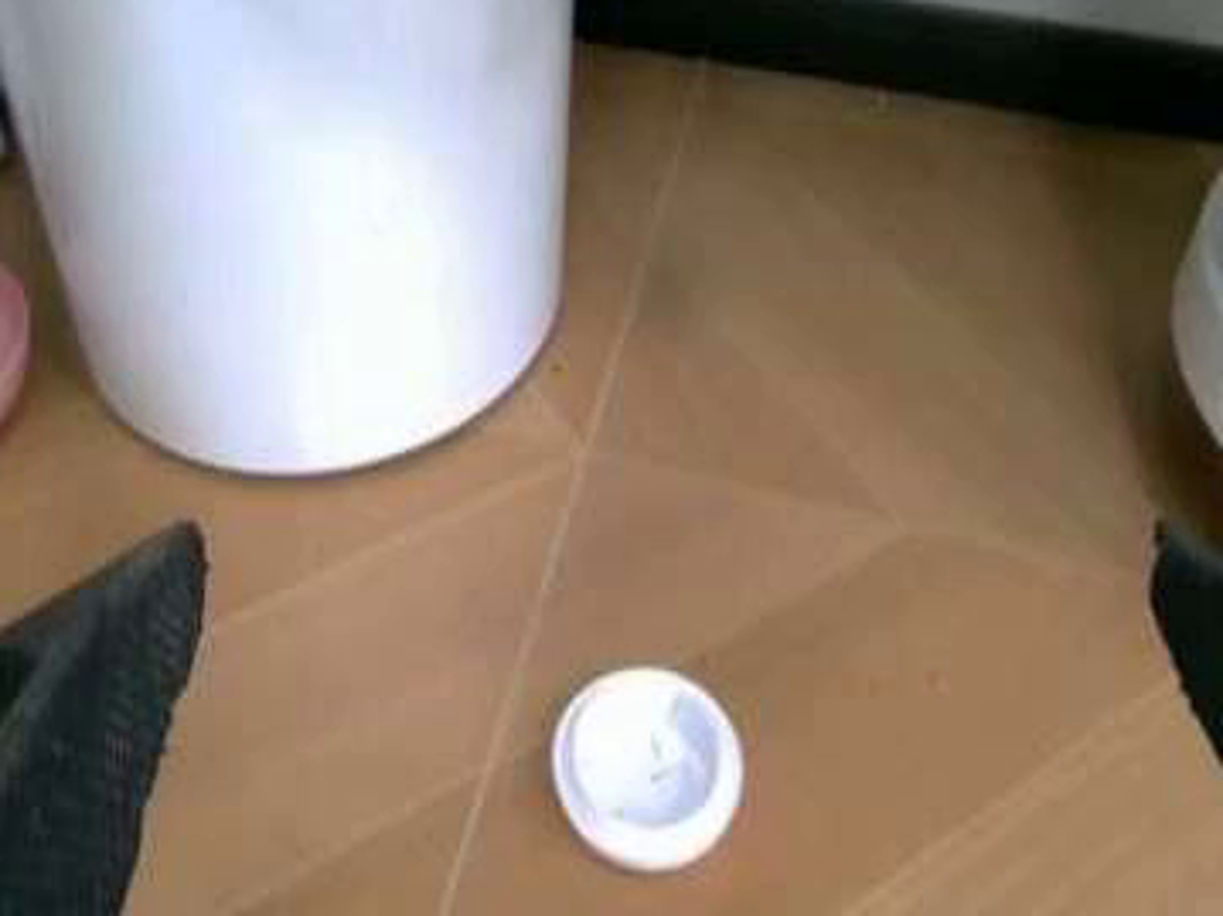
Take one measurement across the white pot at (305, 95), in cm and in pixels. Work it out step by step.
Actual span ≈ 31.5 cm
Edges: (11, 95), (563, 95)
Span in pixels = 563 − 11 = 552 px
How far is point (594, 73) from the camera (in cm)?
98.5
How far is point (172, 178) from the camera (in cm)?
57.9
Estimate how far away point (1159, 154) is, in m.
0.907
